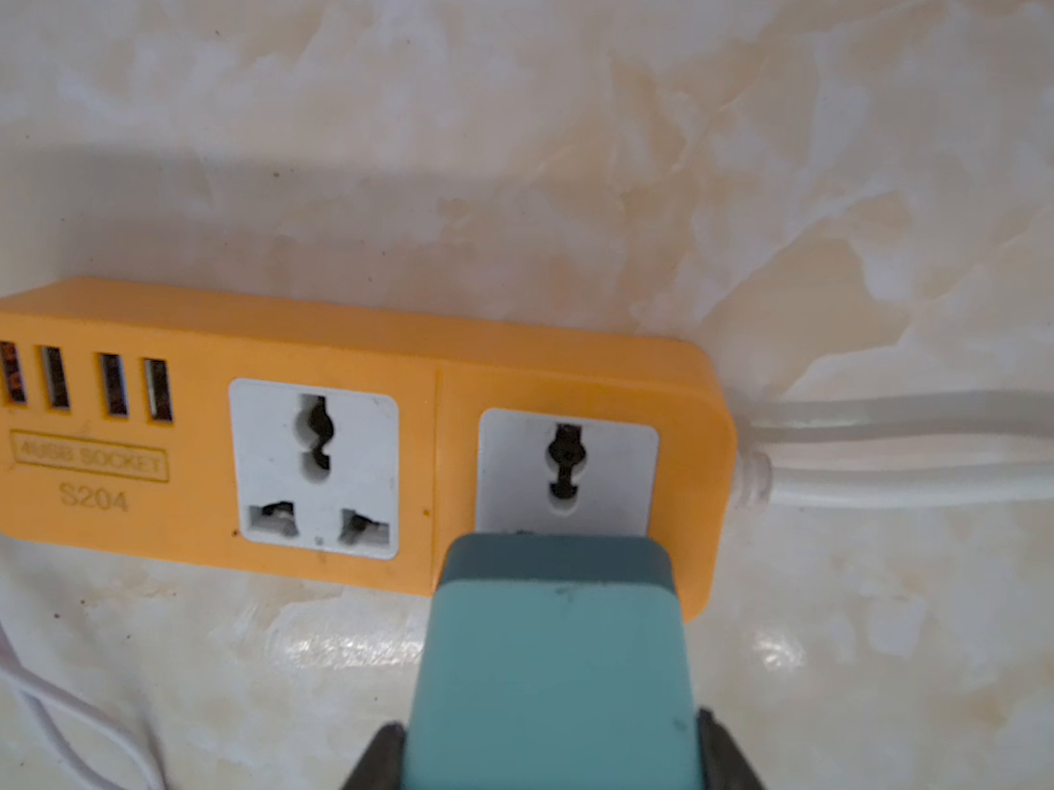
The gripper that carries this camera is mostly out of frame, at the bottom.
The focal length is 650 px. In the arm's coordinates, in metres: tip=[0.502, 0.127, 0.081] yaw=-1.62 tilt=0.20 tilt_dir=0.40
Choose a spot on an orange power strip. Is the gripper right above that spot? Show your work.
Orange power strip: pixel (188, 508)
Where the gripper would land: (552, 771)
Gap right in the image ≈ -0.078 m
Gap up in the image ≈ 0.019 m
Image right, in the arm's axes = (cos(yaw), sin(yaw)) = (cos(-1.62), sin(-1.62)) = (-0.049, -0.999)
Image up, in the arm's axes = (-sin(yaw), cos(yaw)) = (0.999, -0.049)
Move = gap right * image right + gap up * image up = -0.078 * (-0.049, -0.999) + 0.019 * (0.999, -0.049) = (0.023, 0.077) m
New position = tip + move = (0.502, 0.127) + (0.023, 0.077) = (0.525, 0.204) m
Length of the move = sqrt(0.023^2 + 0.077^2) = 0.080 m
Lined up (within 0.02 m)? 0.080 >= 0.02, so no
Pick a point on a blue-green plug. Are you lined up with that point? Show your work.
Blue-green plug: pixel (552, 649)
Where the gripper would land: (552, 771)
Gap right in the image ≈ -0.001 m
Gap up in the image ≈ 0.017 m
Image right, in the arm's axes = (cos(yaw), sin(yaw)) = (cos(-1.62), sin(-1.62)) = (-0.049, -0.999)
Image up, in the arm's axes = (-sin(yaw), cos(yaw)) = (0.999, -0.049)
Move = gap right * image right + gap up * image up = -0.001 * (-0.049, -0.999) + 0.017 * (0.999, -0.049) = (0.017, 0.000) m
New position = tip + move = (0.502, 0.127) + (0.017, 0.000) = (0.519, 0.127) m
Length of the move = sqrt(0.017^2 + 0.000^2) = 0.017 m
Lined up (within 0.02 m)? 0.017 < 0.02, so yes
